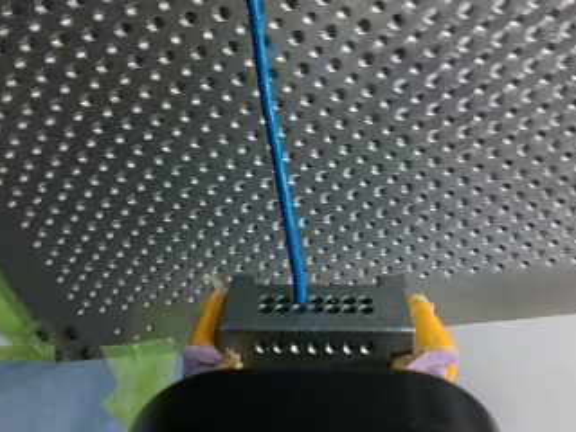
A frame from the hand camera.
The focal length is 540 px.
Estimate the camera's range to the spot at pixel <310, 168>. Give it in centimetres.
37.1 centimetres

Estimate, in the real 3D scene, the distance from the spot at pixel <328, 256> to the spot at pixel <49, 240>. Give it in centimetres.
21.5 centimetres

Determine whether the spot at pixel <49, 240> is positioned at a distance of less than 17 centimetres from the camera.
no

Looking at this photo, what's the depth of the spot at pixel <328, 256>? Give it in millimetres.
420 millimetres

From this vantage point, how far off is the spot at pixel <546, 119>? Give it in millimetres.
339 millimetres

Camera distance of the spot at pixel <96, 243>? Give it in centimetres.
42.7 centimetres

